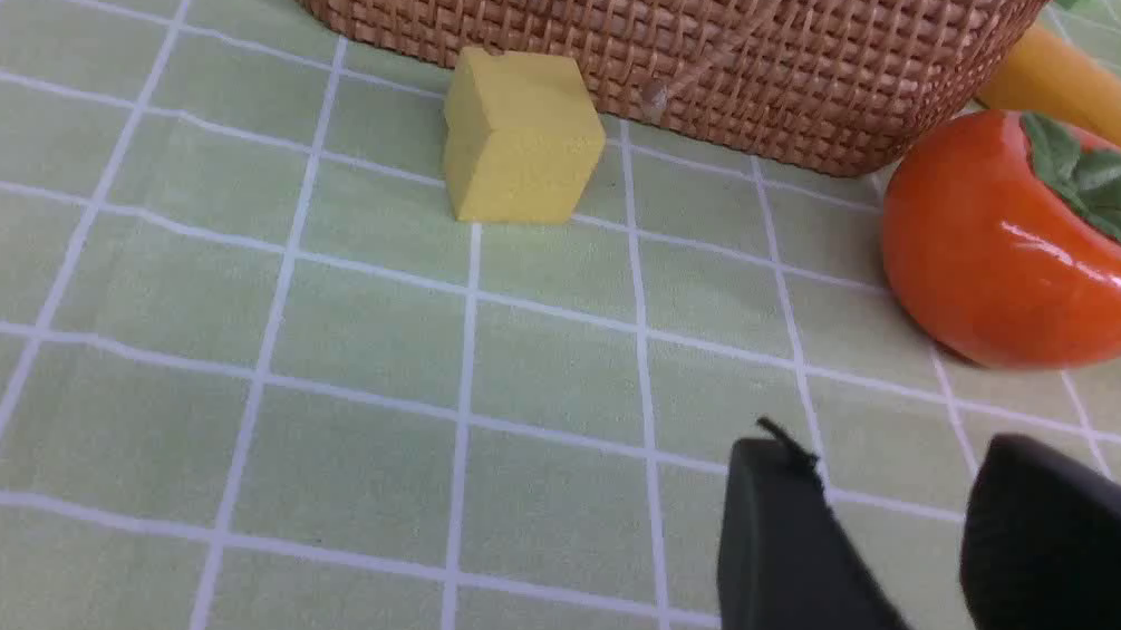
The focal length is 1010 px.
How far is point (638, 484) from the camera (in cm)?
24.1
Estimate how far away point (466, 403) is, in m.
0.240
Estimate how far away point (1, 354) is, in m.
0.209
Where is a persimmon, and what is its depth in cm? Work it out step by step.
Location: (1033, 224)
Endpoints: (1035, 115), (1035, 368)
Span in pixels = 368 - 115 = 253 px
Real span ≈ 7.1 cm
Distance from the camera = focal length * real span / span in pixels = 1010 * 7.1 / 253 = 28.3 cm
